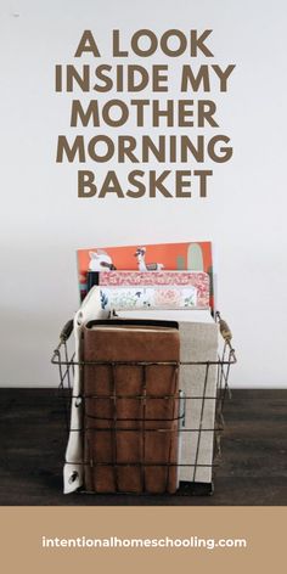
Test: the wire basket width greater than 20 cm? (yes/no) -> yes
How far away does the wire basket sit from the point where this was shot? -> ~134 cm
